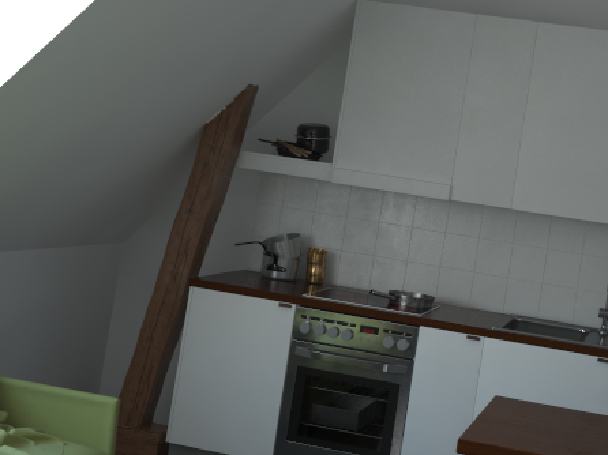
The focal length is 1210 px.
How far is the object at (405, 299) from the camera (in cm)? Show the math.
Edges: (369, 293), (434, 300)
True span ~ 32.2 cm
Apparent span = sqrt((434 - 369)**2 + (300 - 293)**2) = 65 px
Distance from the camera = focal length * true span / apparent span = 1210 * 32.2 / 65 = 599.4 cm
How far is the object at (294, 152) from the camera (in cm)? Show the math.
Edges: (271, 144), (322, 157)
True span ~ 26.7 cm
Apparent span = sqrt((322 - 271)**2 + (157 - 144)**2) = 53 px
Distance from the camera = focal length * true span / apparent span = 1210 * 26.7 / 53 = 609.6 cm
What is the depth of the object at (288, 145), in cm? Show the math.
Edges: (257, 140), (324, 154)
True span ~ 35.0 cm
Apparent span = sqrt((324 - 257)**2 + (154 - 140)**2) = 68 px
Distance from the camera = focal length * true span / apparent span = 1210 * 35.0 / 68 = 622.8 cm
